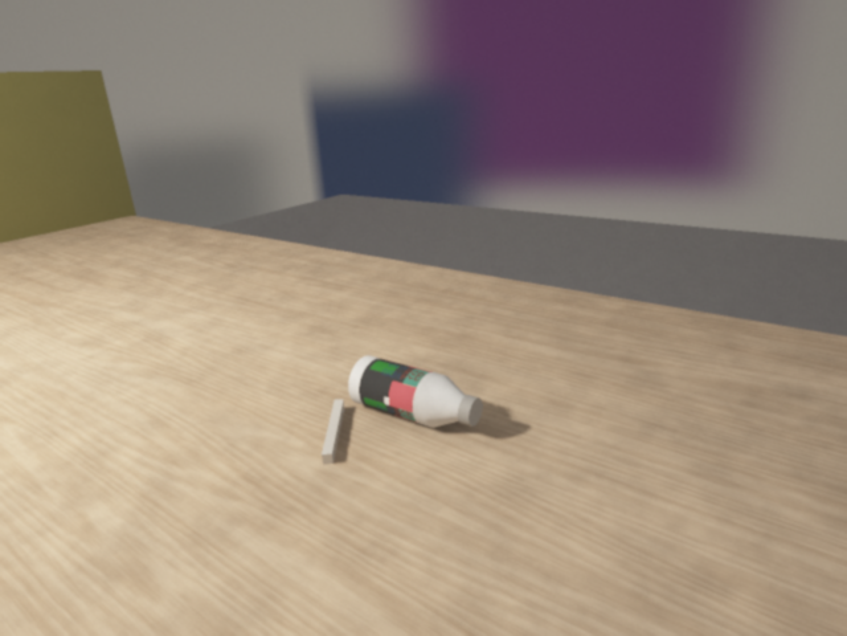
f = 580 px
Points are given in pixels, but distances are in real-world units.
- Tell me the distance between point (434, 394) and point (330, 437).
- ~12 cm
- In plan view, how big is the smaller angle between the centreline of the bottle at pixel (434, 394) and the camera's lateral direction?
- ~34 degrees
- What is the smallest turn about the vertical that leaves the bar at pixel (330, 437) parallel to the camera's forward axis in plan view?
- ~0 degrees
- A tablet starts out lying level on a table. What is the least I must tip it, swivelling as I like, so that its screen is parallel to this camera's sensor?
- ~68 degrees
